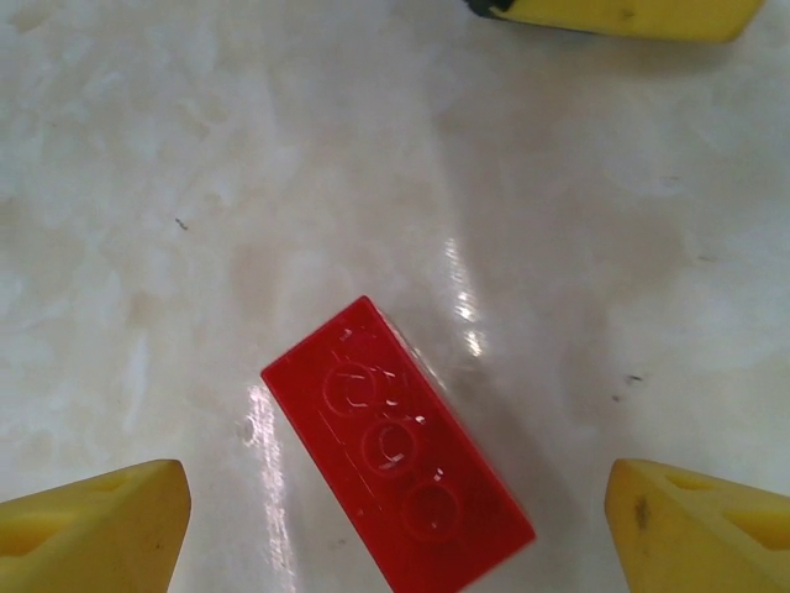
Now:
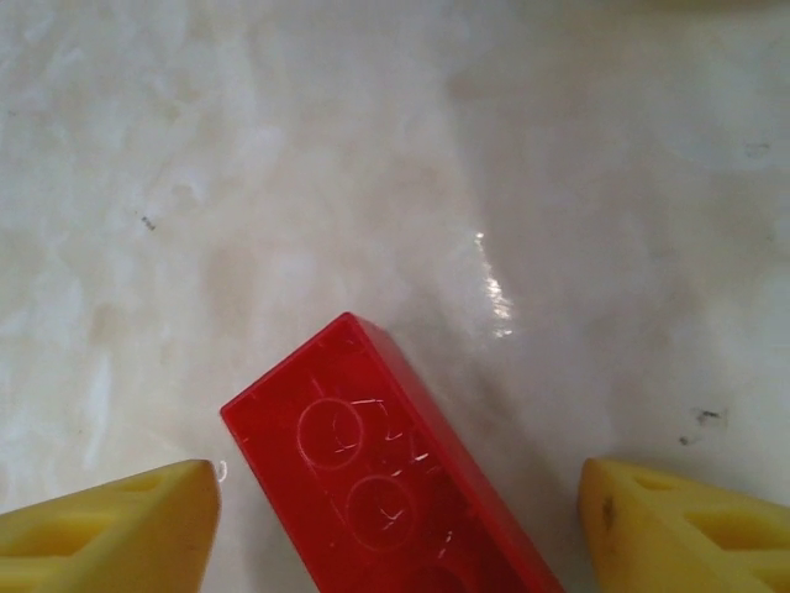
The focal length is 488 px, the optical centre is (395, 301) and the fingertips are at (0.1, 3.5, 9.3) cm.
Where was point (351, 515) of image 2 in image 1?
[365, 450]
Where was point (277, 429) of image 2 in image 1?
[306, 387]
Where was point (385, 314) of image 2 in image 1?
[386, 302]
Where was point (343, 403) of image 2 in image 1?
[362, 366]
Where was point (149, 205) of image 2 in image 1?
[182, 209]
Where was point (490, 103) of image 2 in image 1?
[470, 136]
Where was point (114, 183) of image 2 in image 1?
[149, 189]
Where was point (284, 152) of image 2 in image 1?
[300, 169]
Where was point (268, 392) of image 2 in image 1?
[299, 357]
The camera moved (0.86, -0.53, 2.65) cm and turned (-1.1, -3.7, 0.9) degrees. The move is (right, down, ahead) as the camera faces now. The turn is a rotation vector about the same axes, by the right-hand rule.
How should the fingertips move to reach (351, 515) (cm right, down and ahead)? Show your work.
Match in image 1: (365, 450)
Lens distortion: small
With the camera's turn undone = (365, 450) rotated by (1.1, 3.7, -0.9) degrees = (399, 440)
Parallax in y = 440 - 515 = -75 px
Pixels from centre = 440 - 301 = 139 px
Depth = (focal length * move down - pixels from centre * move ahead) / parallax = (488 * (-0.53) - 139 * 2.65) / (-75) = (-258.64 - 368.35) / (-75) = -626.99 / (-75) = 8.4 cm
Right of the camera = (x - centre x) * depth / focal length = (351 - 395) * 8.4 / 488 = -0.8 cm
Down from the camera = (y - centre y) * depth / focal length = (515 - 301) * 8.4 / 488 = 3.7 cm
Offset = (right, down, depth) - fingertips = (-0.8, 3.7, 8.4) - (0.1, 3.5, 9.3) = (-0.9, 0.2, -0.9) cm
Between the fingers? yes
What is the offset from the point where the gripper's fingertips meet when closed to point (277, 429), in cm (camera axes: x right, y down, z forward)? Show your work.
Match in image 1: (306, 387)
Lens distortion: small
With the camera's turn undone = (306, 387) rotated by (1.1, 3.7, -0.9) degrees = (340, 378)
Parallax in x = 340 - 277 = 63 px
Pixels from centre = 340 - 395 = -55 px
Depth = (focal length * move right - pixels from centre * move ahead) / parallax = (488 * 0.86 - (-55) * 2.65) / 63 = (419.68 - (-145.75)) / 63 = 565.43 / 63 = 9.0 cm
Right of the camera = (x - centre x) * depth / focal length = (277 - 395) * 9.0 / 488 = -2.2 cm
Down from the camera = (y - centre y) * depth / focal length = (429 - 301) * 9.0 / 488 = 2.4 cm
Offset = (right, down, depth) - fingertips = (-2.2, 2.4, 9.0) - (0.1, 3.5, 9.3) = (-2.3, -1.1, -0.3) cm
Between the fingers? maybe
